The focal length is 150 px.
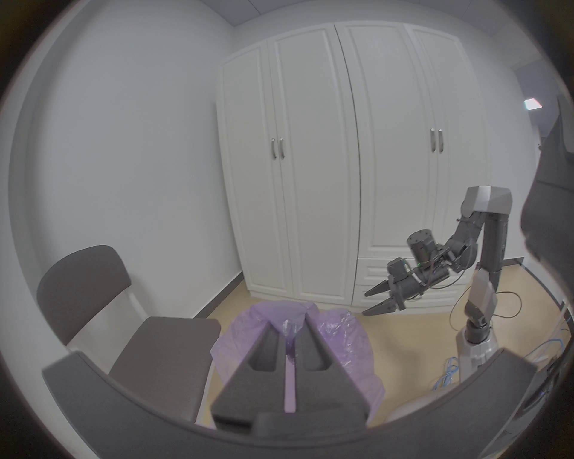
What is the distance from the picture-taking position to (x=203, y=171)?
994mm

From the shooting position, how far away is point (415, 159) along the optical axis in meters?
0.551

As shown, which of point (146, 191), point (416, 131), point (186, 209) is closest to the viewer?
point (416, 131)

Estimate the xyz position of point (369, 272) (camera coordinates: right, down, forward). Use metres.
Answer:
(0.475, 0.244, 0.799)

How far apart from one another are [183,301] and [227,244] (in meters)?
0.581

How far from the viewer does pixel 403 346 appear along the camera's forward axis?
24.00 inches

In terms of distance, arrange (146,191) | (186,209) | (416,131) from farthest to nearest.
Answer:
(186,209) > (146,191) > (416,131)

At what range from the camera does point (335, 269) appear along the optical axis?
87.2 cm

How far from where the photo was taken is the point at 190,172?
0.889 meters

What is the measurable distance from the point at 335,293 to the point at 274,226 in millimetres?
582

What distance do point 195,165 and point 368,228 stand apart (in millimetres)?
1142

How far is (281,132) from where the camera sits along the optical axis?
720mm

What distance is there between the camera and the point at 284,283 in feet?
3.388

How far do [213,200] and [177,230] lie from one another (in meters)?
0.381

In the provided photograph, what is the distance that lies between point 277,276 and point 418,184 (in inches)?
38.75

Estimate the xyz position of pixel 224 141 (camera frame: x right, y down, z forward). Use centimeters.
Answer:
(-38.5, -54.9, 83.6)

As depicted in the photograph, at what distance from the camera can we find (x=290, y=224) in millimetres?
873

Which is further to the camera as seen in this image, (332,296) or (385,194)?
(332,296)

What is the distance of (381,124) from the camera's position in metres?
0.555

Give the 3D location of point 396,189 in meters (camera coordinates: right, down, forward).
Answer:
(0.525, -0.194, 0.631)

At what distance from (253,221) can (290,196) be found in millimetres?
291

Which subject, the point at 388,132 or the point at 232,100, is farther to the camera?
the point at 232,100

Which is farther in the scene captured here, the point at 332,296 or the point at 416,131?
the point at 332,296
